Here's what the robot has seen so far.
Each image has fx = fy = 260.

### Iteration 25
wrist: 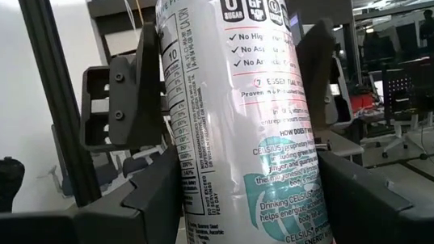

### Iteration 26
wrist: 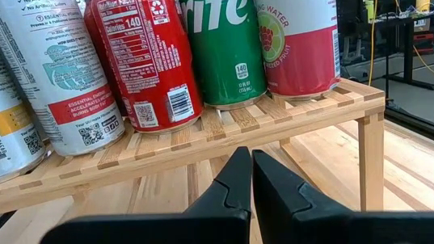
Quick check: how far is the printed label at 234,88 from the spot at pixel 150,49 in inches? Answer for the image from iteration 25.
1.9 inches

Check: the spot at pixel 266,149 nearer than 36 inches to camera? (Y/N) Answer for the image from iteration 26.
Y

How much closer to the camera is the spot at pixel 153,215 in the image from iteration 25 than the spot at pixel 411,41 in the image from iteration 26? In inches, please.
105.8 inches

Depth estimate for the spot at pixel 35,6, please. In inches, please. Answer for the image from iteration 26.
6.8 inches

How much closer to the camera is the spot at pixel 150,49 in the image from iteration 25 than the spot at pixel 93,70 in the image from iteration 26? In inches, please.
3.6 inches

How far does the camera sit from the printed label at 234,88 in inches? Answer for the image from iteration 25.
3.4 inches

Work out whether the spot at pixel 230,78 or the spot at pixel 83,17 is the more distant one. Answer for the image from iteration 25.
The spot at pixel 83,17

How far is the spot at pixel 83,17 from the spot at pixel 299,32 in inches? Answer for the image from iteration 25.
116.0 inches

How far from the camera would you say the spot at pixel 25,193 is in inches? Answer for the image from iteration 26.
7.6 inches

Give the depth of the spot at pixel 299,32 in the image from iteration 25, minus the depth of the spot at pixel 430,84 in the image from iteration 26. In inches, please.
-68.9 inches

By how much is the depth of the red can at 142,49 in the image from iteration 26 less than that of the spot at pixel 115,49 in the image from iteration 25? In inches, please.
120.9 inches

